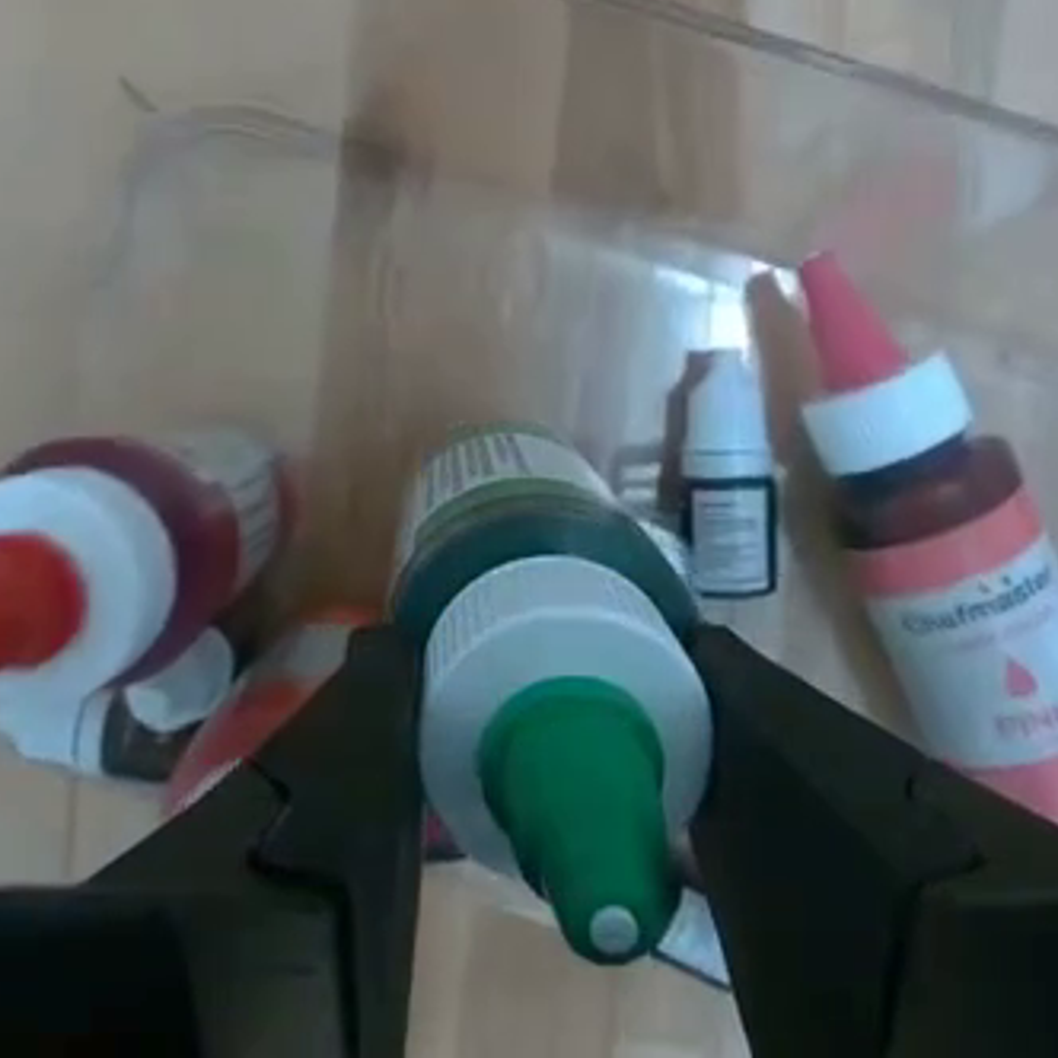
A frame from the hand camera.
To grasp the white cap located at <881, 422>, the gripper must open about 15 mm.
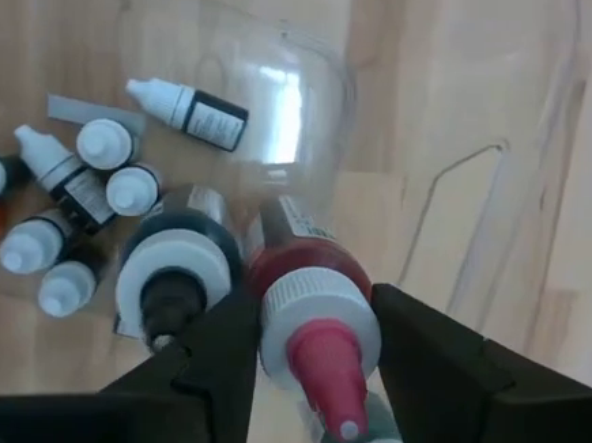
To grasp the red cap located at <323, 351>, the gripper must open about 11 mm.
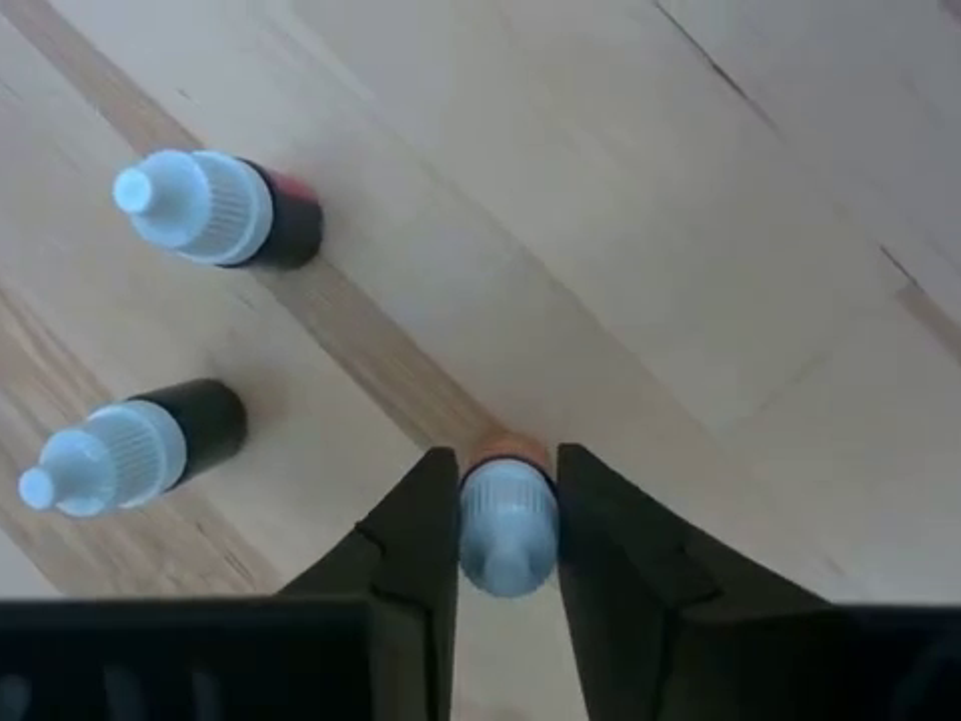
To grasp the small dark bottle located at <153, 439>, the gripper must open about 17 mm.
